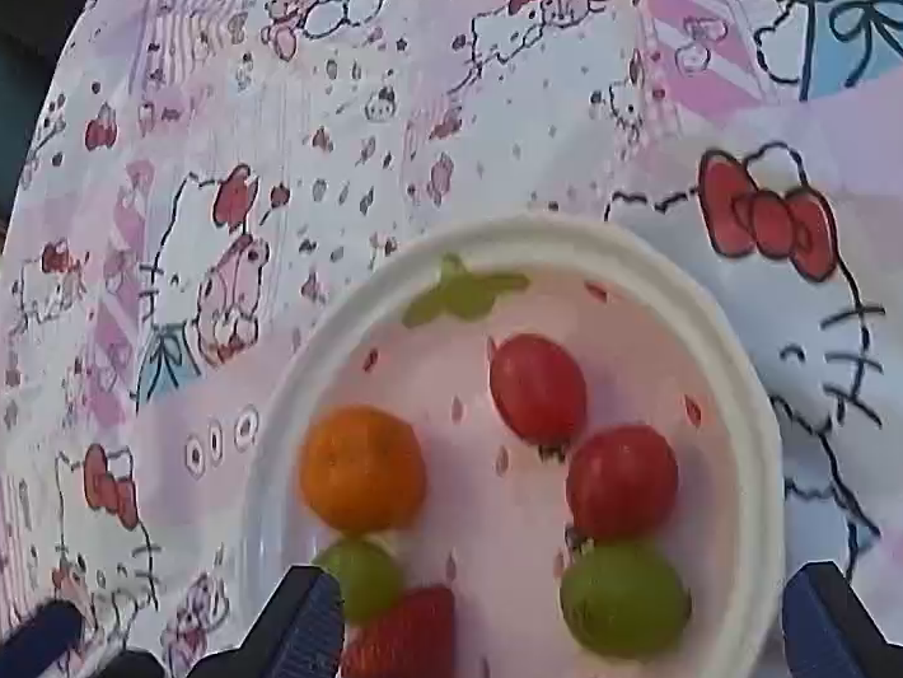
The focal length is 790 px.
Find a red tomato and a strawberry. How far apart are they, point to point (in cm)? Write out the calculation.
Red tomato: at (626, 473), depth ≈ 20.5 cm
Strawberry: at (399, 657), depth ≈ 22.1 cm
Gap in the image plane ≈ 8.8 cm
Depth gap = 22.1 - 20.5 = 1.6 cm
Total distance = √(gap in the image plane² + depth gap²) = √(8.8² + 1.6²) = 8.9 cm
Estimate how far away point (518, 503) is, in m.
0.247
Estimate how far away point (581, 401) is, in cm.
22.8
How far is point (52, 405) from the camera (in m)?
0.369
